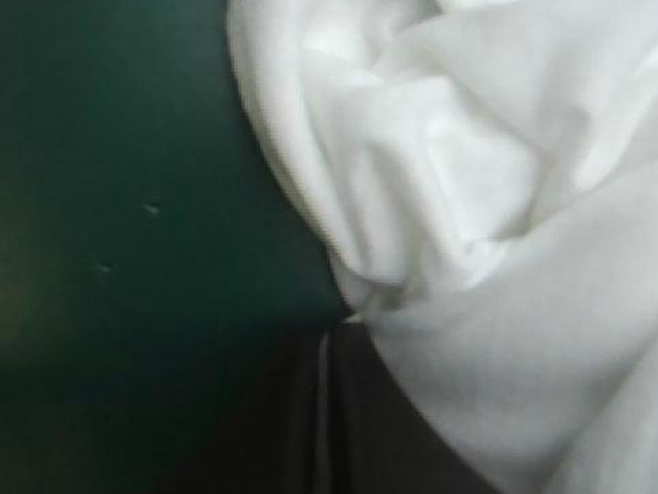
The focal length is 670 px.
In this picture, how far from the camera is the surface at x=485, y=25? It's roughly 107 mm from the lens.
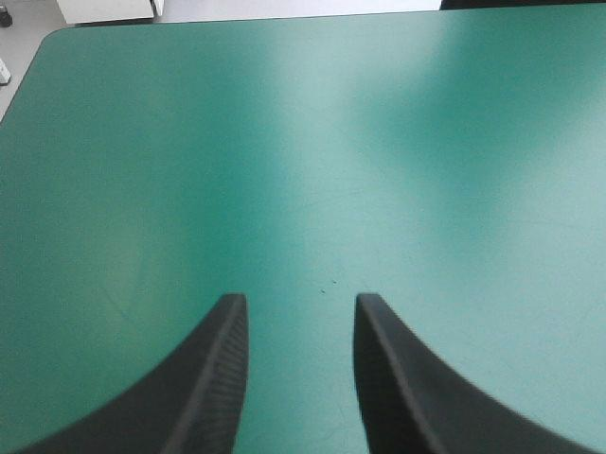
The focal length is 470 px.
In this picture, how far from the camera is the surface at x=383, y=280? It's roughly 396 mm from the lens.
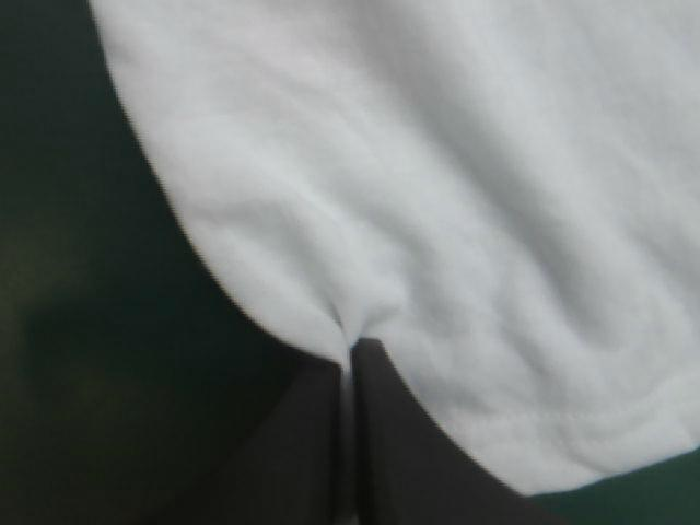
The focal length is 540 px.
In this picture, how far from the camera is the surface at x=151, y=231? It's roughly 107 mm from the lens.
